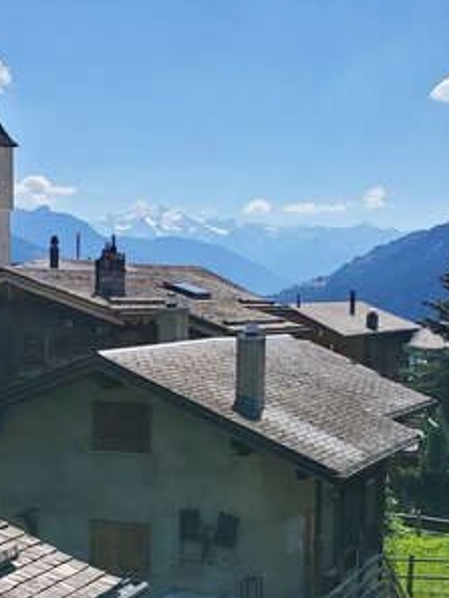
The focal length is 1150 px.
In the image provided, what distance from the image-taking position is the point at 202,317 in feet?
118

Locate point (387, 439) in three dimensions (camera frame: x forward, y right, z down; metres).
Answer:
(24.52, 3.45, 2.99)

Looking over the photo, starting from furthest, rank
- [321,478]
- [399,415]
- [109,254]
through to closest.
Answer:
[109,254] > [399,415] > [321,478]

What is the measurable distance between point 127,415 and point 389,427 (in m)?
6.64

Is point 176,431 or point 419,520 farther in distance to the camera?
point 419,520

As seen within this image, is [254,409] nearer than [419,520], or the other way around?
[254,409]

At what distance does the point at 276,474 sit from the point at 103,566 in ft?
13.3

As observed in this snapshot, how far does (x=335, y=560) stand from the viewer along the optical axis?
23.9m

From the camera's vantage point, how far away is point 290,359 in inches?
1090

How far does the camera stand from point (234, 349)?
26343 mm

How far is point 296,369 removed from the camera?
2691 centimetres

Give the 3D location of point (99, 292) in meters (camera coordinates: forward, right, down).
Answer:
(35.90, -3.89, -0.19)

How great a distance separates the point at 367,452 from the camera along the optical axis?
22726mm

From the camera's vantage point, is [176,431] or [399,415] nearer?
[176,431]

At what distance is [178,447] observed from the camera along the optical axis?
21670 mm

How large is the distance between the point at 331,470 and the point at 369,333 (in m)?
42.0

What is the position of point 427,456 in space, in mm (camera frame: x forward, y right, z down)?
(42096, 7367, 5709)

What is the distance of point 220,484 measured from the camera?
836 inches

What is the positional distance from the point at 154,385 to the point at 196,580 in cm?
375

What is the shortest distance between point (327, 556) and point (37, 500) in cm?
608

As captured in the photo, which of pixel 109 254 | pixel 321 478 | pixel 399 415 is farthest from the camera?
pixel 109 254

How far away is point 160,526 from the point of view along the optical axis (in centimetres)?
2162

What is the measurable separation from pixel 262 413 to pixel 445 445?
22.1 m
